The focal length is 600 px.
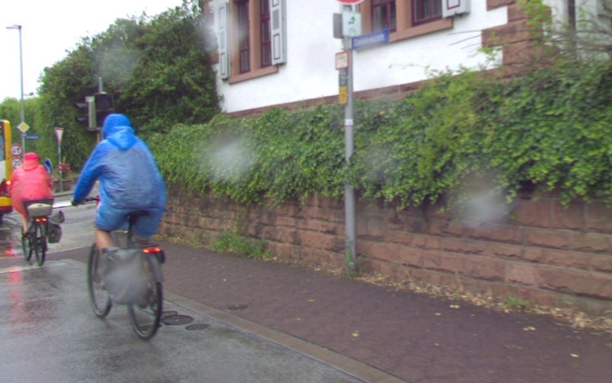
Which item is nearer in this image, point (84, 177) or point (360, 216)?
point (360, 216)

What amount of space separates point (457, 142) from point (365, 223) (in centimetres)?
181

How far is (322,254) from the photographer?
7922mm

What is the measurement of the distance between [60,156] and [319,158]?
2846cm

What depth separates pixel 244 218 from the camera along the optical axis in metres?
9.82

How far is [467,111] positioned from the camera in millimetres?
5936

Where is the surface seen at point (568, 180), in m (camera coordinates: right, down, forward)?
(2.17, -0.08, 4.81)

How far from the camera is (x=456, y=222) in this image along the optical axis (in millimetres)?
6011

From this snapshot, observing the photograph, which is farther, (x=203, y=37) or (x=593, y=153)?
(x=203, y=37)

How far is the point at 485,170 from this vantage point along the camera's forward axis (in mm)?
5497

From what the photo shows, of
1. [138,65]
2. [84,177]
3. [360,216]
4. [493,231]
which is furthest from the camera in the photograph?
[84,177]

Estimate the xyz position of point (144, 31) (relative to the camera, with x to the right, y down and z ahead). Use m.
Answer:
(-4.09, -3.99, 15.79)

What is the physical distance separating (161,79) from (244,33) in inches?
86.9

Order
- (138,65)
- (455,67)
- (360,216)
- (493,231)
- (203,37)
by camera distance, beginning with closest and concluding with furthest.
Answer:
(493,231) < (360,216) < (455,67) < (138,65) < (203,37)

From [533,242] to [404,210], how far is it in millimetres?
1428

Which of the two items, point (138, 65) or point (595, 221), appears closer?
point (595, 221)

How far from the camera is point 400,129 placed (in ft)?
22.7

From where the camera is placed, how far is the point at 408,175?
6289mm

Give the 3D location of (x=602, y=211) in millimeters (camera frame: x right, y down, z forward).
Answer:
(2415, 166, 4705)

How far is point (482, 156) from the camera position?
5567 mm

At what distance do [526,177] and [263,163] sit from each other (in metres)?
4.81

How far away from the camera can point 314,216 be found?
8.16 m

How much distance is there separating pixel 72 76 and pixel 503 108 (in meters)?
11.7
